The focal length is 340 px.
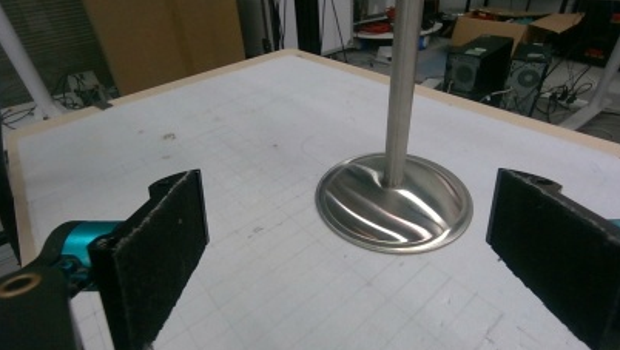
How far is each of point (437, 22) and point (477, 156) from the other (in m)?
3.224

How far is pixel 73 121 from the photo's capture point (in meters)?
0.528

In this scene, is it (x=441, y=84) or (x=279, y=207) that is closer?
(x=279, y=207)

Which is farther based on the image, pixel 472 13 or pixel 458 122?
pixel 472 13

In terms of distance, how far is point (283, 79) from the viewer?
610mm

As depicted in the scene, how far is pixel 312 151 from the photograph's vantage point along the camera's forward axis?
15.86 inches

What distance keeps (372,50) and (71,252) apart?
3.091 metres

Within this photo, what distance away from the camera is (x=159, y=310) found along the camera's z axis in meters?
0.070

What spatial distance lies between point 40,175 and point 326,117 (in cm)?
36.6

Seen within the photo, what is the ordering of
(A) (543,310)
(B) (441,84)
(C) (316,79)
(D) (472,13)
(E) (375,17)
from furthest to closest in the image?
1. (E) (375,17)
2. (D) (472,13)
3. (B) (441,84)
4. (C) (316,79)
5. (A) (543,310)

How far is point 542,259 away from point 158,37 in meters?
2.068

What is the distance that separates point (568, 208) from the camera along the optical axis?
6.7 centimetres

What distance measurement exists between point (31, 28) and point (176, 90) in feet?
6.531

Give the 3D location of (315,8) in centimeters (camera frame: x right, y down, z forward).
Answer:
(2.4, -71.0, 141.7)

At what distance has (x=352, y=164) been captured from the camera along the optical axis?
36.6 centimetres

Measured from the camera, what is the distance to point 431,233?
276 millimetres

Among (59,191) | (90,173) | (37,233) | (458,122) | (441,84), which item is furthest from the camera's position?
(441,84)

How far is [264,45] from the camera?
2269 millimetres

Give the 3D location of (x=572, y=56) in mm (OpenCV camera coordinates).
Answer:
(1887, -852, 2371)

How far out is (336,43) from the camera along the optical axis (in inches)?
91.23

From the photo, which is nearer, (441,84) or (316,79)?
(316,79)

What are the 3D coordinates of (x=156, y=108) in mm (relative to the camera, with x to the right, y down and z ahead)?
(-250, -108, 545)

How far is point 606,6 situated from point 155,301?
3052mm
